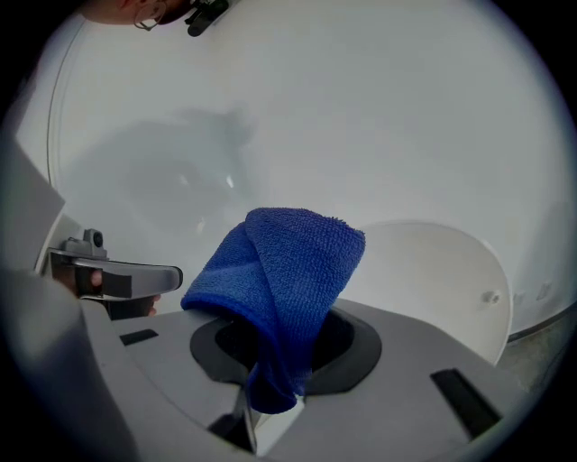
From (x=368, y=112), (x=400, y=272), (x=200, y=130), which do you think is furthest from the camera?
(x=200, y=130)

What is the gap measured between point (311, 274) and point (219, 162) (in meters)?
0.681

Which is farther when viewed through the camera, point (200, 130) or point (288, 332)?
point (200, 130)

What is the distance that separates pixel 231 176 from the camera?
0.592 metres

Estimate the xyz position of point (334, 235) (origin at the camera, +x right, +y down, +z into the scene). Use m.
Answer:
(0.027, 0.005, 0.081)

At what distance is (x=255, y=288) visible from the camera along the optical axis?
0.258 feet

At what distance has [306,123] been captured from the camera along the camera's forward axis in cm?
39.4

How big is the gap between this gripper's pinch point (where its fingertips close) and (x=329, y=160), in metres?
0.424

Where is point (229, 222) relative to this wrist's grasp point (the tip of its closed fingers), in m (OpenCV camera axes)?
(-0.275, -0.079, 0.499)

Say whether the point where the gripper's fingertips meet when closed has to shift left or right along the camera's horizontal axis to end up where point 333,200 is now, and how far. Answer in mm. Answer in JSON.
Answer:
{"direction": "right", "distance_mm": 152}

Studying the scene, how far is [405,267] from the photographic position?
14.40 inches

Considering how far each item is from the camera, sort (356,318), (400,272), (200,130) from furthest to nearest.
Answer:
(200,130)
(400,272)
(356,318)

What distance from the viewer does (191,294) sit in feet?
0.223

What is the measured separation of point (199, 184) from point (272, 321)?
0.617m

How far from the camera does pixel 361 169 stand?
14.35 inches

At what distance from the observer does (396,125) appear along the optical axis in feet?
0.876

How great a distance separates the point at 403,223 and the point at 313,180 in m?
0.322

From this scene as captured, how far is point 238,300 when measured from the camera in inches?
2.68

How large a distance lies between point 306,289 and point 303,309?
0.012 metres

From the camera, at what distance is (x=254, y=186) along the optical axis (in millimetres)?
586

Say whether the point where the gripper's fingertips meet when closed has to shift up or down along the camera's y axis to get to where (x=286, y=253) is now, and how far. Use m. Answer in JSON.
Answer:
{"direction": "up", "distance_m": 0.037}

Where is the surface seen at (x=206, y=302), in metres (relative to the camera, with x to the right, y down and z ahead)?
(-0.047, 0.043, 0.065)

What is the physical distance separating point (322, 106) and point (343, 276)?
19.98 inches

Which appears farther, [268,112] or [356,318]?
[268,112]

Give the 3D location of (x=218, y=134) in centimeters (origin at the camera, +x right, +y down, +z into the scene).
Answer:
(-33.6, -44.0, 52.8)
